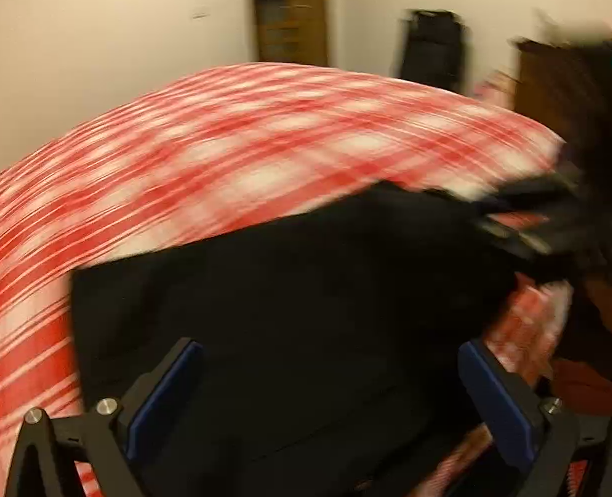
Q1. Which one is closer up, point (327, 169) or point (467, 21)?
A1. Pretty sure it's point (327, 169).

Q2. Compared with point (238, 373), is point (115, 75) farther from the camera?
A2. Yep

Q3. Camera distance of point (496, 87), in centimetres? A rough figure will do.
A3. Roughly 142 cm.

